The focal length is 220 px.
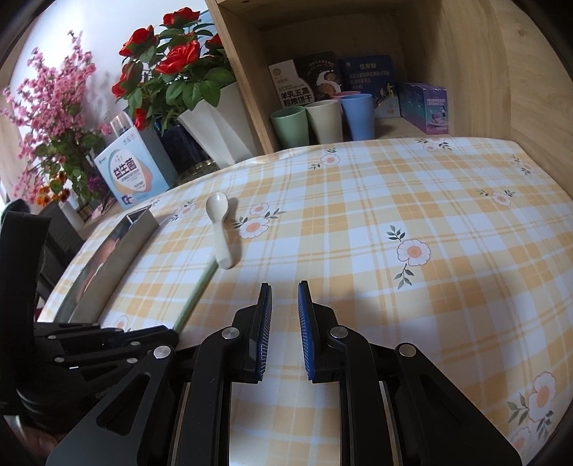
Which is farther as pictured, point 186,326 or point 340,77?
point 340,77

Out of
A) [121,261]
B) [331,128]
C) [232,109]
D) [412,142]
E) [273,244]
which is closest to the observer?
[273,244]

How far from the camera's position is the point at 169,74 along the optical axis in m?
0.248

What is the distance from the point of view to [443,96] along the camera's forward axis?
12.51 inches

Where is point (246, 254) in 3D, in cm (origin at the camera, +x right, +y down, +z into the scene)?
(-3.8, 1.7, 23.0)

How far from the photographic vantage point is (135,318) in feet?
0.666

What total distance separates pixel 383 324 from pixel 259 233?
165mm

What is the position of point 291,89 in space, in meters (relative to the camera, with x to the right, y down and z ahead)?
(0.023, -0.380, 0.476)

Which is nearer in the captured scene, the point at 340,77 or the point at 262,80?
the point at 262,80

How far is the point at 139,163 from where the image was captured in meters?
0.541

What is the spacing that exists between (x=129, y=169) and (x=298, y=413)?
74.6 cm

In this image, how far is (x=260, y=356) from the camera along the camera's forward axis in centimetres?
7.0

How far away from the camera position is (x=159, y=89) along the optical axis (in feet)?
0.929

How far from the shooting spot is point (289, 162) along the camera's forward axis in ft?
1.189

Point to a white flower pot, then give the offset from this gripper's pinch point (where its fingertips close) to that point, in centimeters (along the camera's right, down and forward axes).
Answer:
[222, 125], offset (-11.7, -25.3, 24.8)

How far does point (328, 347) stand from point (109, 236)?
0.434m

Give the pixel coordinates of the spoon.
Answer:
(221,229)

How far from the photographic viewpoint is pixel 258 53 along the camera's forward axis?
380 millimetres

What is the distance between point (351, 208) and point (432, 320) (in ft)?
0.495
